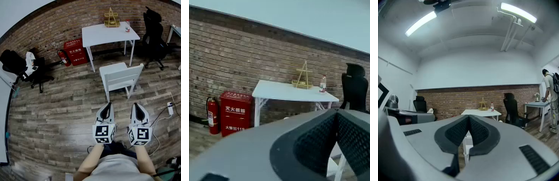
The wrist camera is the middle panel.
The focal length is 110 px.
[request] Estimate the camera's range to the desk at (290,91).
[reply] Maybe 48.3 in.
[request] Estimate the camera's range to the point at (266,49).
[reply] Maybe 57.5 in.
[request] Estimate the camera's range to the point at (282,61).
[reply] Maybe 59.5 in.
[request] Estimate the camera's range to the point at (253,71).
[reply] Maybe 60.2 in.
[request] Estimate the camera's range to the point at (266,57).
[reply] Maybe 58.5 in.
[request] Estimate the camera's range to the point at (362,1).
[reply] Maybe 45.0 in.
